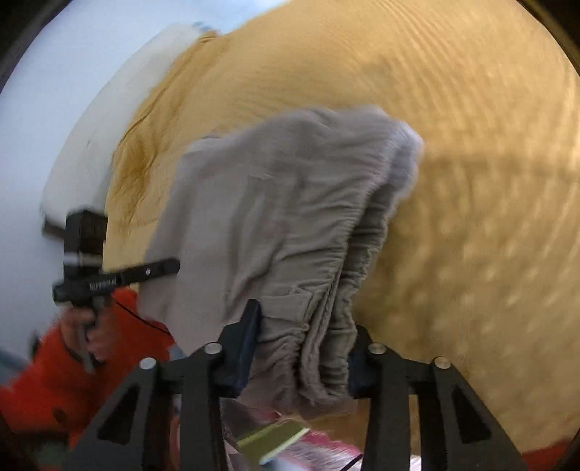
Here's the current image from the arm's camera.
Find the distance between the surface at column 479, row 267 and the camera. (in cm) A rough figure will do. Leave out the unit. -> 12
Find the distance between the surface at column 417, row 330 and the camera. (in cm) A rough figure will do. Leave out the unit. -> 13
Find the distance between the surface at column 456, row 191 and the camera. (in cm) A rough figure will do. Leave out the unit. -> 14
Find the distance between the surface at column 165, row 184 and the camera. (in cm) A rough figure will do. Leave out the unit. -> 55
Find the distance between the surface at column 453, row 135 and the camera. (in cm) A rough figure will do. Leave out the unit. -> 14
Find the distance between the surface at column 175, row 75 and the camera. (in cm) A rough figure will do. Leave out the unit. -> 86
